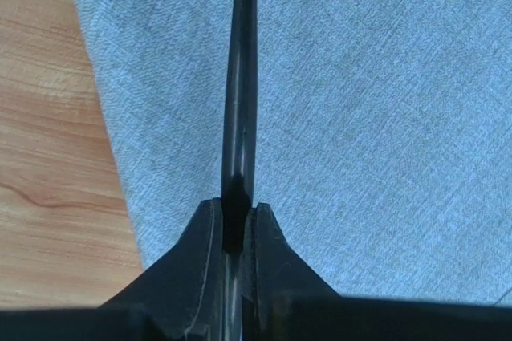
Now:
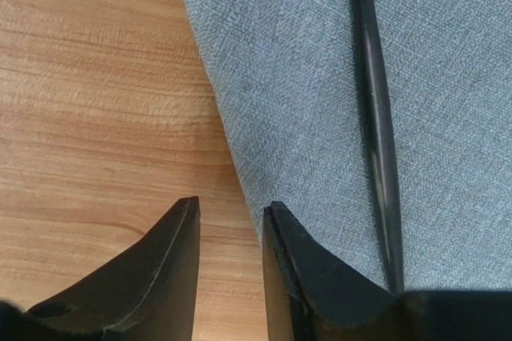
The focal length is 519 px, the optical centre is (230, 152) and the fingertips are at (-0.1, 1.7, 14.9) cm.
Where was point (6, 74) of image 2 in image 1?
out of view
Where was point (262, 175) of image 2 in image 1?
[126, 147]
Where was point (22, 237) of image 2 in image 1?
out of view
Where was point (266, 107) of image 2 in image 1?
[131, 85]
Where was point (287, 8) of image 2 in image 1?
[164, 4]
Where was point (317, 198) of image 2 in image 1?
[184, 182]
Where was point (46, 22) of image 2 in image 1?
out of view
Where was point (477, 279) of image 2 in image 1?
[314, 261]
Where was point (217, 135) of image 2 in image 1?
[98, 111]
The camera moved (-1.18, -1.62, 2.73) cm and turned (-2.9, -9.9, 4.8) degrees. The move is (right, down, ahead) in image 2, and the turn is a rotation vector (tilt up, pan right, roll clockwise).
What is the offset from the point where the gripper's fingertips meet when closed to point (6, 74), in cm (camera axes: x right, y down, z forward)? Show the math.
Same point in image 1: out of view, so can't triangulate
Estimated depth ~ 14.4 cm
Right of the camera = (x - centre x) * depth / focal length = (6 - 230) * 14.4 / 519 = -6.2 cm
Down from the camera = (y - centre y) * depth / focal length = (74 - 152) * 14.4 / 519 = -2.2 cm
Offset = (right, down, depth) - fingertips = (-6.2, -2.2, 14.4) - (-0.1, 1.7, 14.9) = (-6.1, -3.9, -0.5) cm
Between the fingers? no
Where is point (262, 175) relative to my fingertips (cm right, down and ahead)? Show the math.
Same point in image 1: (126, 147)
Lens distortion: small
Corrected for the turn = (126, 147) rotated by (2.9, 9.9, -4.8) degrees = (216, 126)
Disparity in y = 126 - 175 = -49 px
Pixels from centre = 126 - 152 = -26 px
Depth = (focal length * move down - pixels from centre * move ahead) / disparity = (519 * (-1.62) - (-26) * 2.73) / (-49) = (-840.78 - (-70.98)) / (-49) = -769.8 / (-49) = 15.7 cm
Right of the camera = (x - centre x) * depth / focal length = (262 - 230) * 15.7 / 519 = 1.0 cm
Down from the camera = (y - centre y) * depth / focal length = (175 - 152) * 15.7 / 519 = 0.7 cm
Offset = (right, down, depth) - fingertips = (1.0, 0.7, 15.7) - (-0.1, 1.7, 14.9) = (1.1, -1.0, 0.8) cm
Between the fingers? maybe
